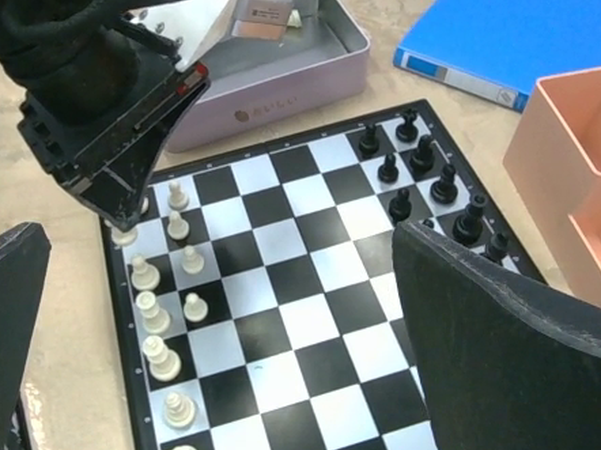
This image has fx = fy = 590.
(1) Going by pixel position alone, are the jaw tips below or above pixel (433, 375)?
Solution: The jaw tips appear above pixel (433, 375) in the camera image.
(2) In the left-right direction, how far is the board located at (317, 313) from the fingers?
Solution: Something like 6.3 cm right.
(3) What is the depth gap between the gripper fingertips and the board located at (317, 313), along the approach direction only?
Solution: Around 8.9 cm forward.
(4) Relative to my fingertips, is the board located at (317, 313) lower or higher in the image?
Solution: In the image, the board located at (317, 313) appears lower than the fingertips.
